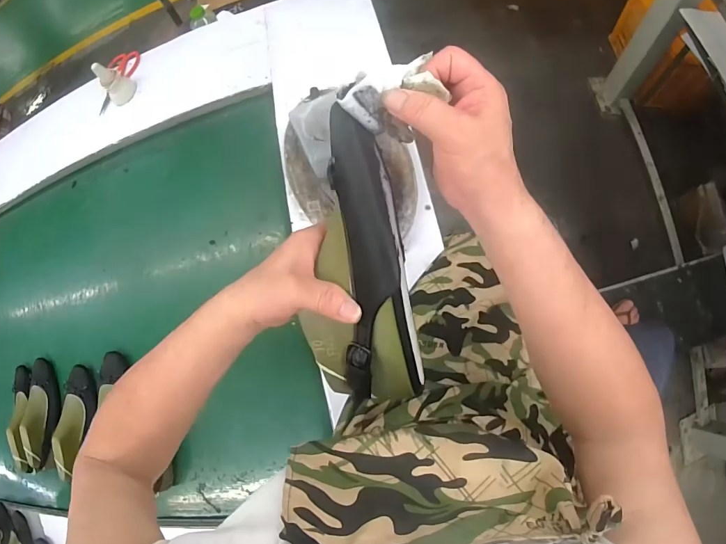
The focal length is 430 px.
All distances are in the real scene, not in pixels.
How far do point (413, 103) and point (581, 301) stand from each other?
0.622 ft

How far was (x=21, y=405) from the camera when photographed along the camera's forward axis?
73.5 centimetres

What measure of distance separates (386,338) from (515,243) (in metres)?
0.13

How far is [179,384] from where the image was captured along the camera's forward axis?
0.35m

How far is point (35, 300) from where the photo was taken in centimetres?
90.5

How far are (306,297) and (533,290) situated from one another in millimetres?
179

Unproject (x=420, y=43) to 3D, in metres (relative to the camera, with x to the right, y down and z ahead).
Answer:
(0.247, -1.030, 1.726)

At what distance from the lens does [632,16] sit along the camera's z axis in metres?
1.31

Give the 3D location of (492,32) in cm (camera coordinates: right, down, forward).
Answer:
(58.3, -110.4, 168.1)

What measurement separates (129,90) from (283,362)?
0.74m

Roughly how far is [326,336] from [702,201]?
1.56 metres

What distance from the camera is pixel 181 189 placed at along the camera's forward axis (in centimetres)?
85.1

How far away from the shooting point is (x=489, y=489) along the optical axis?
0.29m

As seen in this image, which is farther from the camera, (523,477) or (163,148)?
(163,148)

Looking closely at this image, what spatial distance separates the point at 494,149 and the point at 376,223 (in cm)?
10.0

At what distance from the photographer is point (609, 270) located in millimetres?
1417

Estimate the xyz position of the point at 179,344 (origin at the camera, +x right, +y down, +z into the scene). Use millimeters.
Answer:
(-163, 64, 353)

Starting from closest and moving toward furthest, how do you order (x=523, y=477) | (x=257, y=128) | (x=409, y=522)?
(x=409, y=522) < (x=523, y=477) < (x=257, y=128)

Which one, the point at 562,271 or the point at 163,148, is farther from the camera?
the point at 163,148

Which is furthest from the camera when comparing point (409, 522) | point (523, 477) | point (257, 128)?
point (257, 128)

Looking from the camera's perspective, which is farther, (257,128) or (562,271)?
(257,128)

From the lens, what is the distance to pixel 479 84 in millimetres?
270

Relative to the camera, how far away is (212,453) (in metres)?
0.78
